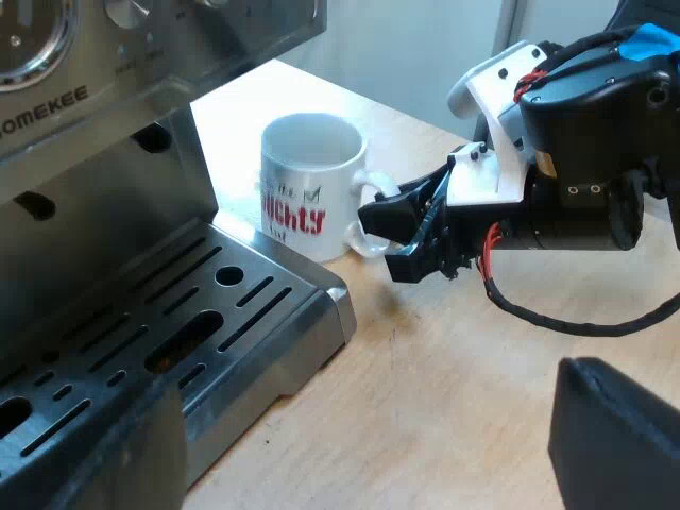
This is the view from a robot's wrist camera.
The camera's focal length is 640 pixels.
Distance between the white mug @ (308, 186) and the espresso machine @ (96, 128) please
Tell me briefly. -> roughly 9.3 in
Is the white mug @ (308, 186) farther from the camera than the espresso machine @ (96, 128), or is it the other way around? Tell me briefly. -> Probably the white mug.
How far does the point at (549, 172) lie from the point of view of this shot? Tell me briefly. -> About 13.3 in.
Does the camera see the point at (69, 233) from a shorter distance than the point at (629, 162)? (Y/N) -> N.
